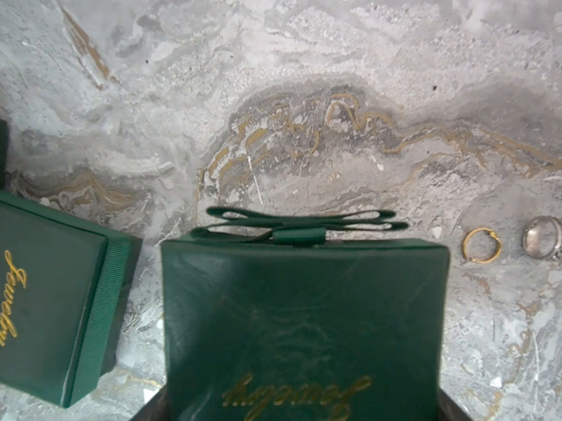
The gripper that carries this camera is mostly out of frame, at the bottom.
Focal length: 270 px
In the image from the wrist camera, what shift lines the gripper up on the green lift-off lid box at (33, 278)?
1) left: 135mm, up: 11mm
2) right: 135mm, up: 11mm
1) left: 135mm, up: 11mm
How far forward of the tool tip is the green lift-off lid box at (33, 278), along the tool axis?
1) 26mm
2) 199mm
3) 51mm
4) 101mm
3) 51mm
